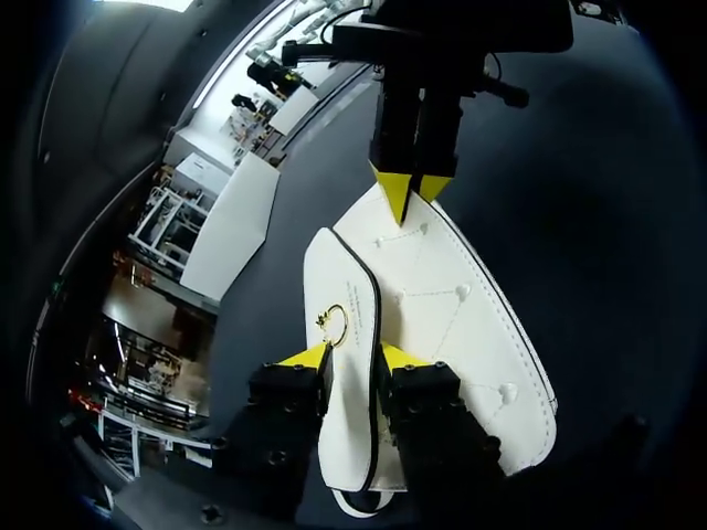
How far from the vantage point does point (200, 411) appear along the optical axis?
2.81 m

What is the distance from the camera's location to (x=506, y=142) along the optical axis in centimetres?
17.1

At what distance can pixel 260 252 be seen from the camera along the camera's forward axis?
0.52 meters

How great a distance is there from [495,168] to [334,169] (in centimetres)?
31.6

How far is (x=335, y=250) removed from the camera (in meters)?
0.18

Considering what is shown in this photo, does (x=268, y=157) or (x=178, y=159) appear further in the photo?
(x=268, y=157)

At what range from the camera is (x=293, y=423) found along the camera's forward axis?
0.200 ft

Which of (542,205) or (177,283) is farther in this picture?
(177,283)

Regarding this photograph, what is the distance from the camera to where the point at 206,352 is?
336.3 centimetres

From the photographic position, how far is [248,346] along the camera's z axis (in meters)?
0.37

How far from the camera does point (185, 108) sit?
3.07m

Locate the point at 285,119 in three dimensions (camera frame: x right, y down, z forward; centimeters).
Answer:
(-43.4, -92.1, 125.6)

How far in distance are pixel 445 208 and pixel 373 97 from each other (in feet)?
1.57

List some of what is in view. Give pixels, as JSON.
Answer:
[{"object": "small gold ring", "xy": [334, 322]}]

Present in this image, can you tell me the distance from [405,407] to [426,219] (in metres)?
0.10

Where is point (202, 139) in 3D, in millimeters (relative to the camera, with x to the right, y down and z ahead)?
(-3432, -2818, 3973)

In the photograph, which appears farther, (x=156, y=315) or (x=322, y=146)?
(x=156, y=315)

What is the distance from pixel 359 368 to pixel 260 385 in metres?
0.06
